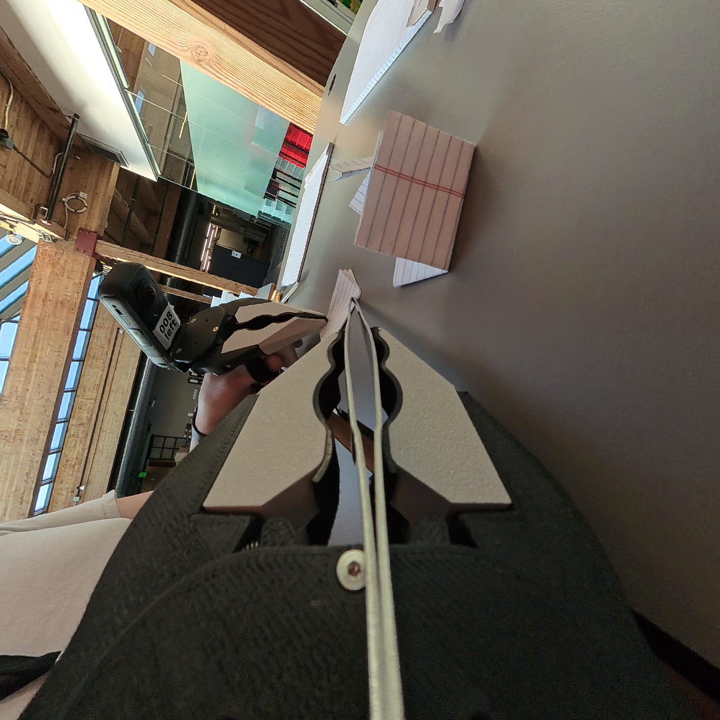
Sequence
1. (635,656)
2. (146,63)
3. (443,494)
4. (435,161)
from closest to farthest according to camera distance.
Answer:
(635,656)
(443,494)
(435,161)
(146,63)

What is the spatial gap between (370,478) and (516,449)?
0.103 m

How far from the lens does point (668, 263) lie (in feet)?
0.239

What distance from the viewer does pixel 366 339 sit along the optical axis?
18.6cm

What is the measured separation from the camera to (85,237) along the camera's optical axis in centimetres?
422.6

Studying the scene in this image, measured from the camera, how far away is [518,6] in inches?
5.59

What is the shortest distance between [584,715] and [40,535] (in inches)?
18.80

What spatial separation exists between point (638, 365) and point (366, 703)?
87 mm

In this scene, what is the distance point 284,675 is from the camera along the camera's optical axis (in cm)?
4.0

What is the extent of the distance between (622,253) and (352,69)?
0.522m

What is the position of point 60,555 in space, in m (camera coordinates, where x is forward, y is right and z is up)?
(0.285, -0.283, -0.184)

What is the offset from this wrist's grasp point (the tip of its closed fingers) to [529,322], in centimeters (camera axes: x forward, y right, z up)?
(-5.1, 5.9, 0.0)

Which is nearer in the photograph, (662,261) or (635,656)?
(635,656)

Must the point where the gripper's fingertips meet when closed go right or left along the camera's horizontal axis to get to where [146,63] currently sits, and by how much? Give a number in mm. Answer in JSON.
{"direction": "left", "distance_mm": 2075}

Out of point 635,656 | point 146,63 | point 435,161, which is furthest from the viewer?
point 146,63

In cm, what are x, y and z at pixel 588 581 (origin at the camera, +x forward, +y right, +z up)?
(5.2, 4.0, -3.8)

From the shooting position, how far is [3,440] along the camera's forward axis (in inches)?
161.87

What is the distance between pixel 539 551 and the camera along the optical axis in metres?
0.056

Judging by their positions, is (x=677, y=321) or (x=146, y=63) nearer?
(x=677, y=321)

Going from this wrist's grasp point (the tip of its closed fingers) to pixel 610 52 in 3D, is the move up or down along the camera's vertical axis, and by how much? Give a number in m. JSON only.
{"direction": "up", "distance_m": 0.086}

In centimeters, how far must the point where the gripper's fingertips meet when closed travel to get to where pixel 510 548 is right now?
11.2

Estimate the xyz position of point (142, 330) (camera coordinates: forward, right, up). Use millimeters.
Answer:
(275, -198, 27)

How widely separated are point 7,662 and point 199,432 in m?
0.200

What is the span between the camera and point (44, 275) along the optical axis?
13.462ft

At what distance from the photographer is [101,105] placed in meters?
3.167

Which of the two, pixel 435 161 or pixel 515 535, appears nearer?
pixel 515 535

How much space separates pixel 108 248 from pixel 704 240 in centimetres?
582.4
